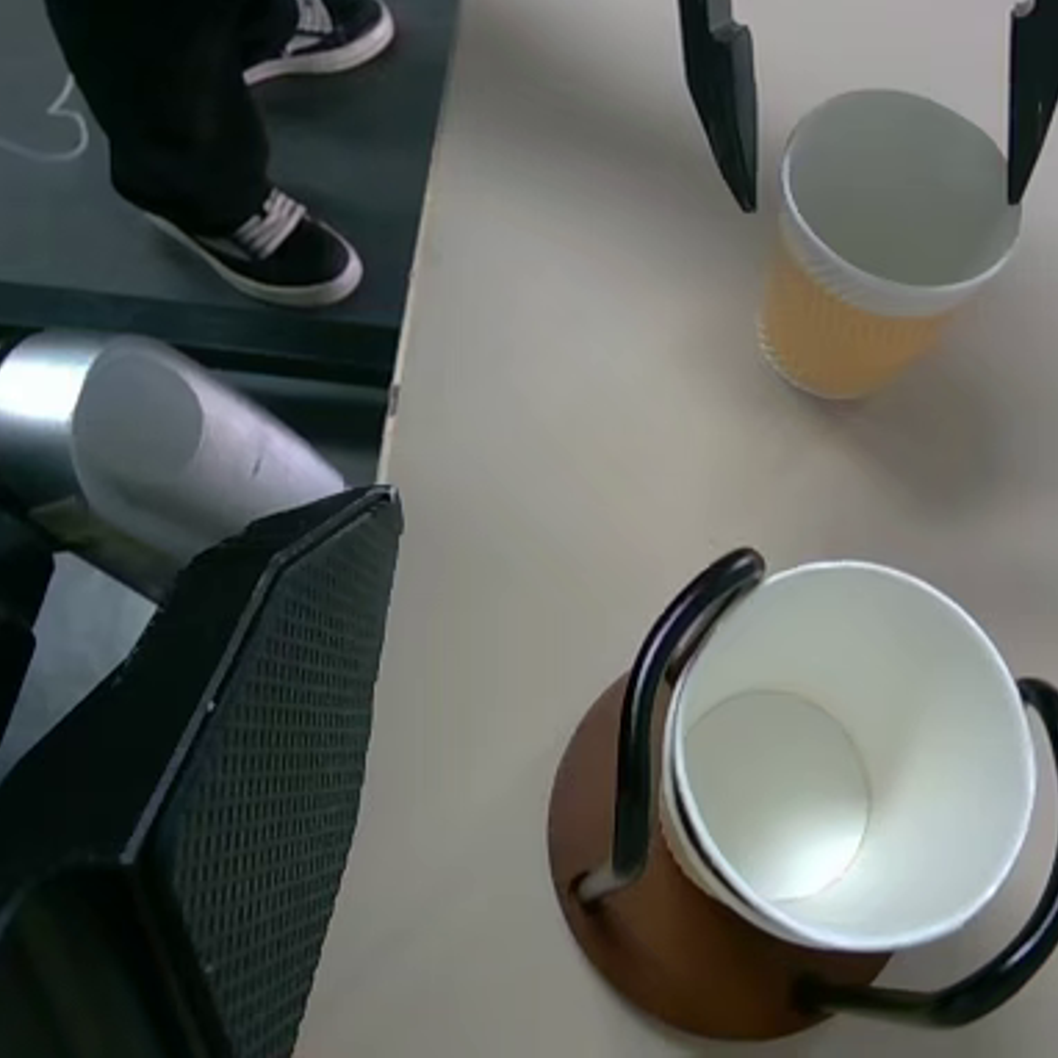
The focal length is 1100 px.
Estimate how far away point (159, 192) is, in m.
1.054
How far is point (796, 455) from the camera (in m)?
0.367
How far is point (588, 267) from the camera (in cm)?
39.1
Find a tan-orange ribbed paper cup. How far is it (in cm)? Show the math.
Position in the image: (901, 220)
Opposite edges: (872, 392), (915, 96)
Size in pixels = √((915 - 872)² + (392 - 96)²) = 299 px
True size ≈ 9.6 cm
Depth = focal length · true size / size in pixels = 1100 · 9.6 / 299 = 35.3 cm
